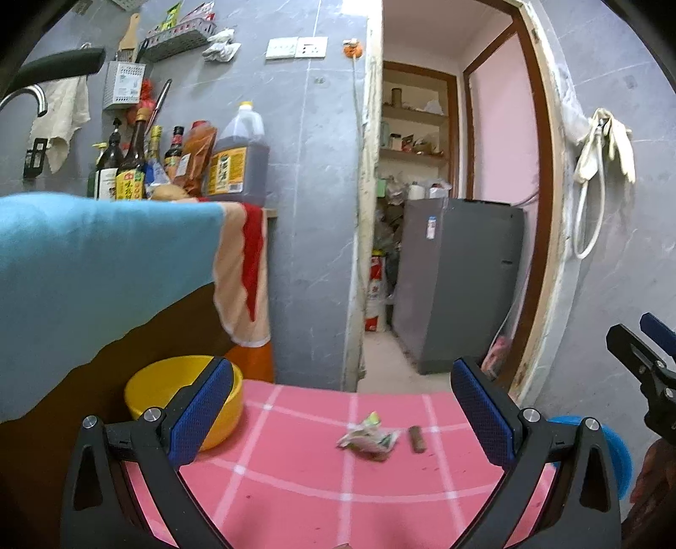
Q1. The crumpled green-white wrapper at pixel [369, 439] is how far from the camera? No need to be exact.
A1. Roughly 218 mm from the viewpoint.

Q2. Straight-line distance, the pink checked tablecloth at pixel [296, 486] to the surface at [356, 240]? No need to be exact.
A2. That's roughly 536 mm.

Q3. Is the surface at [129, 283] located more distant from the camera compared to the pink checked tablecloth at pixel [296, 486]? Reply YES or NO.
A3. NO

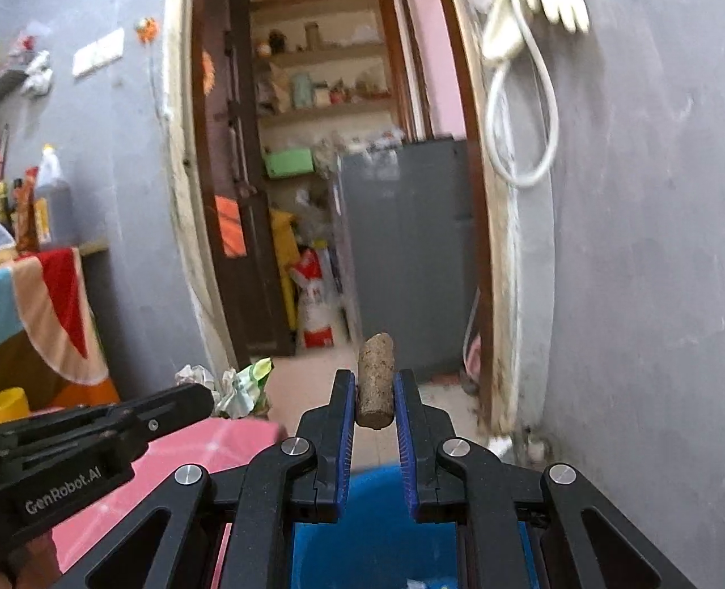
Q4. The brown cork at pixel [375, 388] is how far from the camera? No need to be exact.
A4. Roughly 115 mm from the viewpoint.

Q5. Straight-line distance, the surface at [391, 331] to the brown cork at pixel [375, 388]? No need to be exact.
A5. That's roughly 1013 mm.

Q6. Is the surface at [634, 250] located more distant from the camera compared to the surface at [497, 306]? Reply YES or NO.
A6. NO

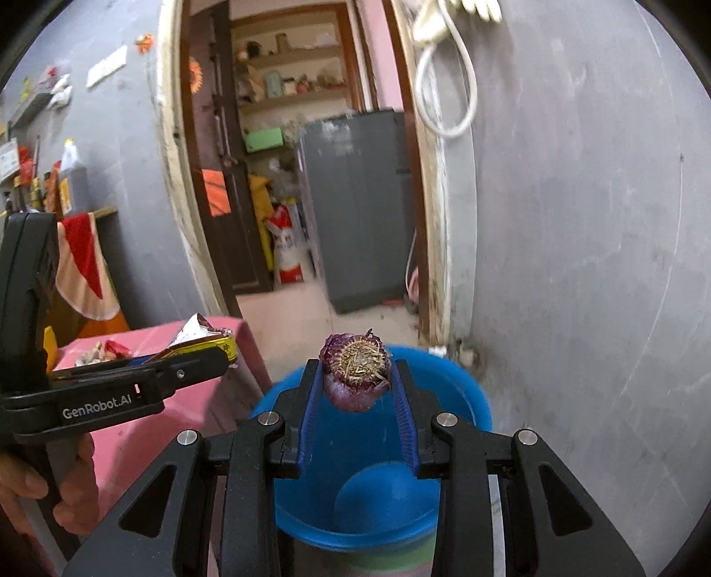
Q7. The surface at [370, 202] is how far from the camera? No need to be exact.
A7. Roughly 1005 mm from the viewpoint.

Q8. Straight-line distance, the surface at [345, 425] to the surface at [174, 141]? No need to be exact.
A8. That's roughly 754 mm.

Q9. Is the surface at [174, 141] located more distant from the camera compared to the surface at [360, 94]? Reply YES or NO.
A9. NO

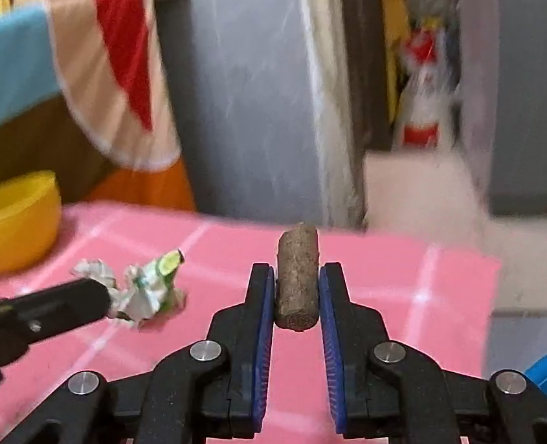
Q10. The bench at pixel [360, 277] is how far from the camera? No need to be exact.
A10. Roughly 273 mm from the viewpoint.

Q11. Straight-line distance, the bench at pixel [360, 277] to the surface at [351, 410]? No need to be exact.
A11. That's roughly 208 mm.

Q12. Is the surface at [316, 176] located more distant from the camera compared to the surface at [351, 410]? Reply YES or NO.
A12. YES

